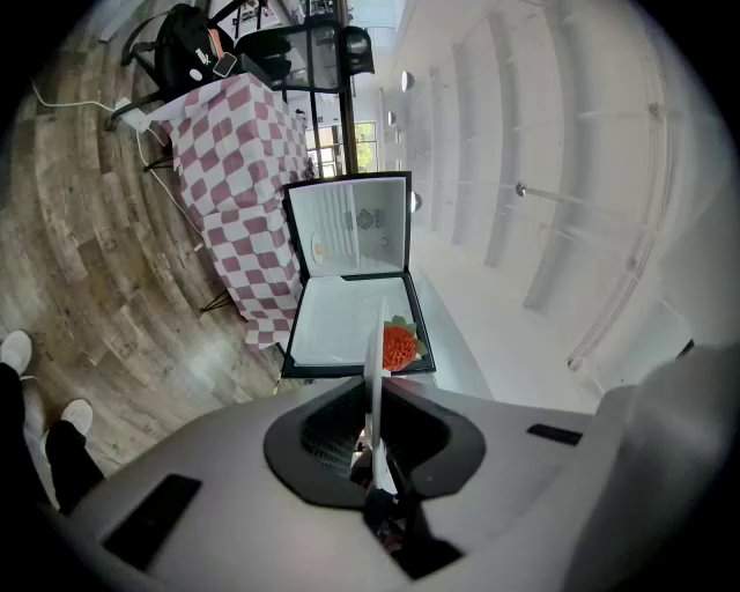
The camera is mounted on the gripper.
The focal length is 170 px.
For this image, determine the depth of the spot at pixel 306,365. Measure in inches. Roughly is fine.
about 18 inches

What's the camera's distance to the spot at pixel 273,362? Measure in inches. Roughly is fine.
about 61 inches

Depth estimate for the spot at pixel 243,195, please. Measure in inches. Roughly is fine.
about 17 inches

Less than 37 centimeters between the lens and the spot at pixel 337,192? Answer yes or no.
no

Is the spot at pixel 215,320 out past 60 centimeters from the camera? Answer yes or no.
yes

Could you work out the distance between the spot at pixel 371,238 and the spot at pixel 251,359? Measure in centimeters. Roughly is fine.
about 134 centimeters

